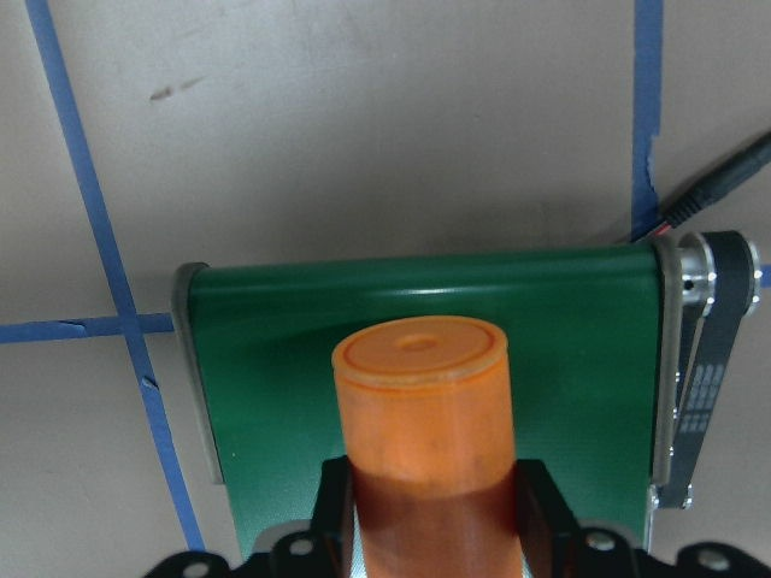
What depth does the camera see the orange cylinder near (424, 390) at?
Answer:
around 13.0 centimeters
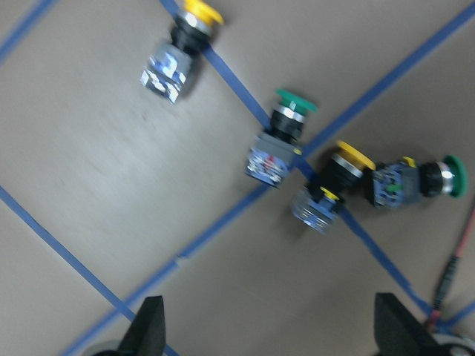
What depth does the camera see the green cap near (453, 161) at?
Answer:
around 29.8 centimeters
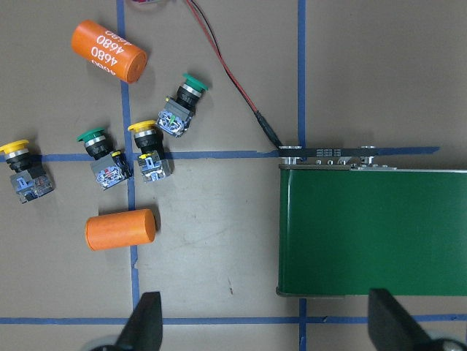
What depth does the camera see the orange cylinder near (99, 45) at?
Answer:
around 41.2 centimeters
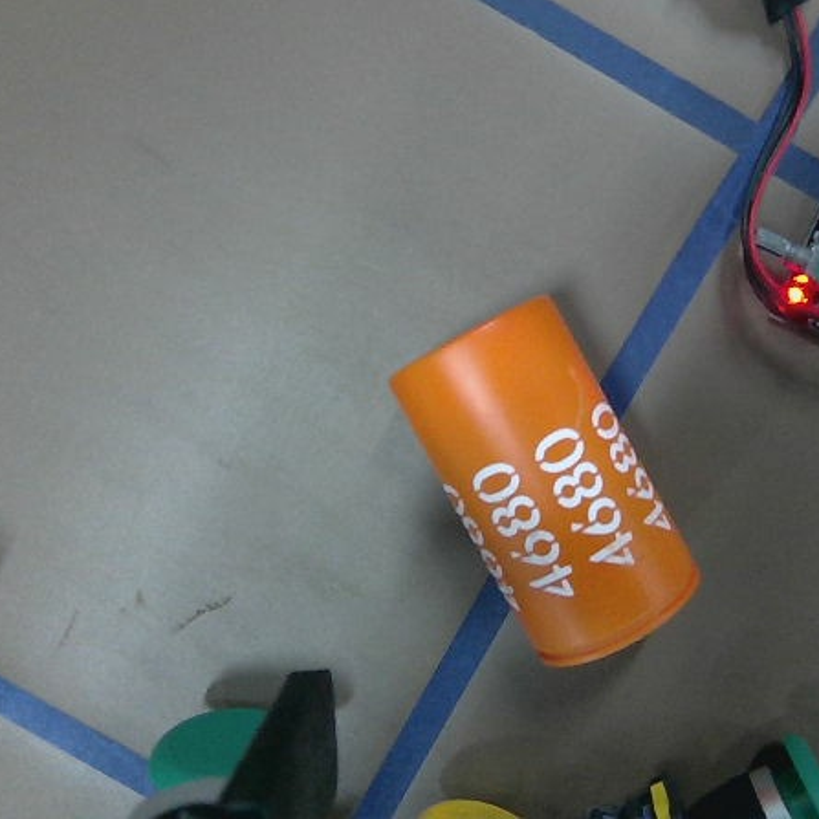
What depth does the camera see the orange cylinder near (548, 488) at?
Answer:
around 19.2 centimeters
